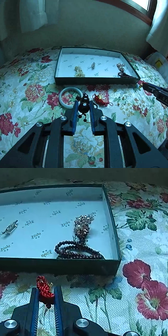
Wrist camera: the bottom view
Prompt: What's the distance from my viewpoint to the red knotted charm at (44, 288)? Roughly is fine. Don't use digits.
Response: one hundred twenty millimetres

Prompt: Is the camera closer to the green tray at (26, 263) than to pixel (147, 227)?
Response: yep

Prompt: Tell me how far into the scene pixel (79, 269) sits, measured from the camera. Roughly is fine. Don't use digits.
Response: two hundred twenty millimetres

